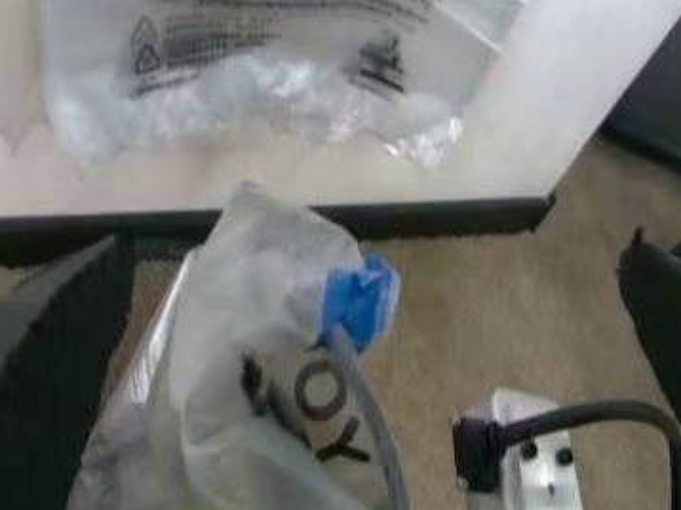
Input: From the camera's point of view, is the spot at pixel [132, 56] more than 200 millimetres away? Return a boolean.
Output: true
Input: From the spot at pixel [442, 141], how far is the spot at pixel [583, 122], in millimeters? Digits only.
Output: 332
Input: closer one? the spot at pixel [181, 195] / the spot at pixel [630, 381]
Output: spot at pixel [181, 195]
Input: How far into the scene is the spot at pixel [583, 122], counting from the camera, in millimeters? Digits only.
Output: 759
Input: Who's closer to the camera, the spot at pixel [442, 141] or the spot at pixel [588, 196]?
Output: spot at pixel [442, 141]
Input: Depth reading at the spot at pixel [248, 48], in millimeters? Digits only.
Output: 446
